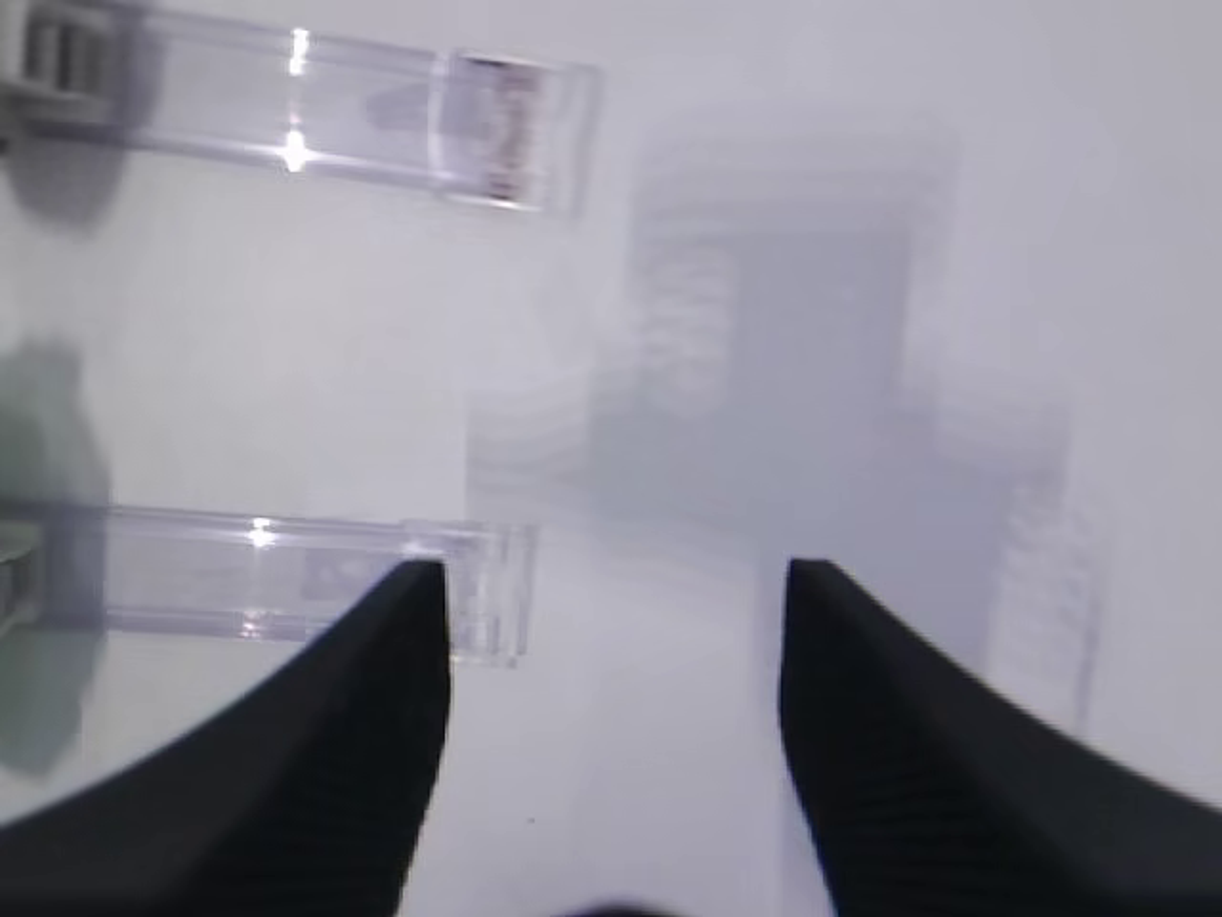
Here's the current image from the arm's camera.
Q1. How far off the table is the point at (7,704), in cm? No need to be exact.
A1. Approx. 0 centimetres

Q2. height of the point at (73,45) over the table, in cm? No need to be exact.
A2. Approx. 2 centimetres

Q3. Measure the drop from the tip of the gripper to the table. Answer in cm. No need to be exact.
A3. Approx. 14 centimetres

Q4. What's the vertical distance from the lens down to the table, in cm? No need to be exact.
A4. Approx. 25 centimetres

